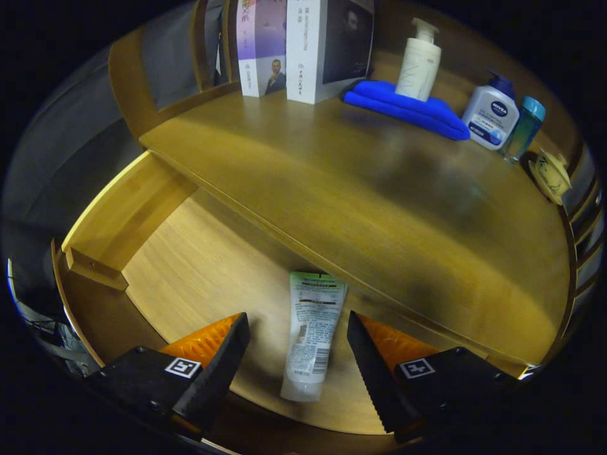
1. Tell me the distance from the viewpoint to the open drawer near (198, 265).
7.8 inches
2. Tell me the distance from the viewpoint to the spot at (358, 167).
4.7 inches
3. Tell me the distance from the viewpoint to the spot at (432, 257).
3.4 inches
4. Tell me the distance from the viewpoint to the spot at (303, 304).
6.5 inches
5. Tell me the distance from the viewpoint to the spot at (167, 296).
6.9 inches
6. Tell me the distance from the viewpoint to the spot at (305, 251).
3.6 inches
